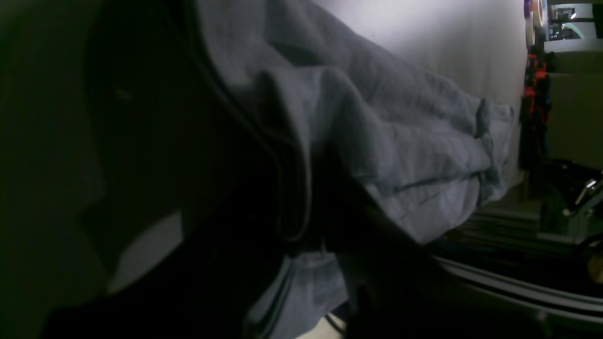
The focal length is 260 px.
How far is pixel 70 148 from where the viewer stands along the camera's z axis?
3.25 inches

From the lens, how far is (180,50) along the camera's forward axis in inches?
3.92

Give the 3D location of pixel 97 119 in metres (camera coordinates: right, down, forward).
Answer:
(-0.071, -0.018, 0.086)

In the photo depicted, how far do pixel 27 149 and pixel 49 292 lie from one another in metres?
0.047

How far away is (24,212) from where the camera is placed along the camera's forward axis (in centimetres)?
8.0

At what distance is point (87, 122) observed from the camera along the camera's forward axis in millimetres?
84

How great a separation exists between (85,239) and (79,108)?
0.044 metres

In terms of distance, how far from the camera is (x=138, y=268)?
97mm

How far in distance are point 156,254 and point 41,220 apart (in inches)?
1.46

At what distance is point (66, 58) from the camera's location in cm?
8.0

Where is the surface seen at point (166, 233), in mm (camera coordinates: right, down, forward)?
(-57, 25, 103)

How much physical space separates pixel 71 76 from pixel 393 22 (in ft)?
0.700

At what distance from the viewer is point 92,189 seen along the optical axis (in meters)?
0.087

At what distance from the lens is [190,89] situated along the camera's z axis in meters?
0.104
